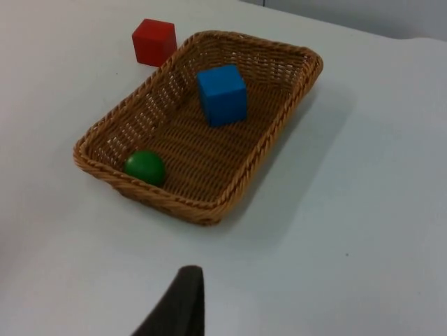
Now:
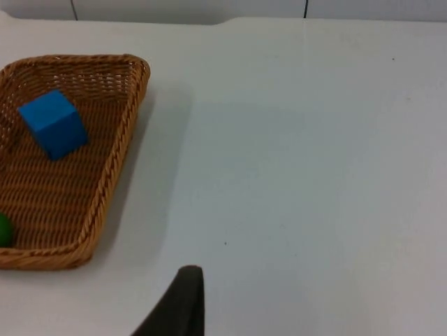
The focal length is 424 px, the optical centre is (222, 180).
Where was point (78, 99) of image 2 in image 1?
[246, 78]
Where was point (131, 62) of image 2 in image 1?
[306, 56]
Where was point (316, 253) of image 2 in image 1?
[441, 298]
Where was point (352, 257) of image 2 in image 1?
out of view
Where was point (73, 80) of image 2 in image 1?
[248, 60]
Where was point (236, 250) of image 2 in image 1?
[355, 265]
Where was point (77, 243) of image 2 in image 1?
[216, 204]
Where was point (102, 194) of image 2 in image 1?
[247, 169]
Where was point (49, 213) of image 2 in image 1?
[196, 171]
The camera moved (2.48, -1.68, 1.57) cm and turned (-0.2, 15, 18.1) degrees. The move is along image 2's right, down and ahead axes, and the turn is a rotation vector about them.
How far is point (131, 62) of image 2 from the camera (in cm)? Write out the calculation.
In image 1: (306, 56)
Lens distortion: small
Without the rotation = (306, 56) rotated by (0.2, -15, -18.1) degrees = (153, 53)
Parallax in x = 153 - 131 = 22 px
Pixels from centre = 153 - 222 = -69 px
Depth = (focal length · move right - pixels from centre · move ahead) / parallax = (424 · 2.48 - (-69) · 1.57) / 22 = (1051.52 - (-108.33)) / 22 = 1159.85 / 22 = 52.7 cm
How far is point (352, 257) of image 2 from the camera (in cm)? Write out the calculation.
In image 1: out of view, so can't triangulate
Depth ≈ 43.5 cm
